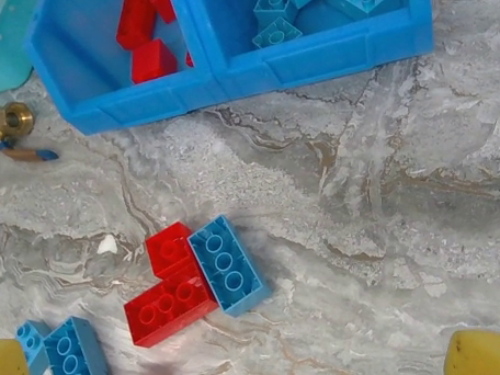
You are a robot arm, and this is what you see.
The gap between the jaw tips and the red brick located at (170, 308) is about 22.0 cm.
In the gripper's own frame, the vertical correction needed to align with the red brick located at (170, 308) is 13.1 cm down.
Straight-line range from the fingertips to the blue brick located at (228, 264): 20.8 cm.
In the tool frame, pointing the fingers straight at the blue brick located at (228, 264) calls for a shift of 0.3 cm left and 10.2 cm down.
